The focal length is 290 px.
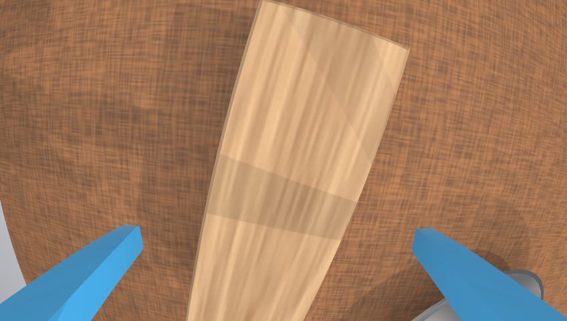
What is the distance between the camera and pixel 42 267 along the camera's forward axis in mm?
154

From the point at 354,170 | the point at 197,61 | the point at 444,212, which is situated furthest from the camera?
the point at 444,212

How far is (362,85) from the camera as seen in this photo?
0.09m

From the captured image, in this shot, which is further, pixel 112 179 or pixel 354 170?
pixel 112 179

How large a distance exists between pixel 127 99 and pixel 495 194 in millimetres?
206

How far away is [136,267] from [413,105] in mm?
175

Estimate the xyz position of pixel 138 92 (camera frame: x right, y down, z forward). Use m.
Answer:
(-0.068, -0.032, 0.123)

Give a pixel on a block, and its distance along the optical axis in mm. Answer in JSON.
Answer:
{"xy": [290, 162], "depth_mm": 93}

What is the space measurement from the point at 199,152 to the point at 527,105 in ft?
0.60

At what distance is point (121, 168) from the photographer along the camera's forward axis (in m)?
0.13

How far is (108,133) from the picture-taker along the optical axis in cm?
12.8

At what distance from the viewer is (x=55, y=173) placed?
0.440 feet

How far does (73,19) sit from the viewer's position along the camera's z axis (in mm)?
111

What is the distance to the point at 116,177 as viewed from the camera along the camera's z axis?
135mm

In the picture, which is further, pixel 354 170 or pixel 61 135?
pixel 61 135

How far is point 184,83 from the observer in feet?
0.40

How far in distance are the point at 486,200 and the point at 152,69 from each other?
19.1 cm

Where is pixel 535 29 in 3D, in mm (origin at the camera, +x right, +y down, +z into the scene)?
(146, -76, 112)
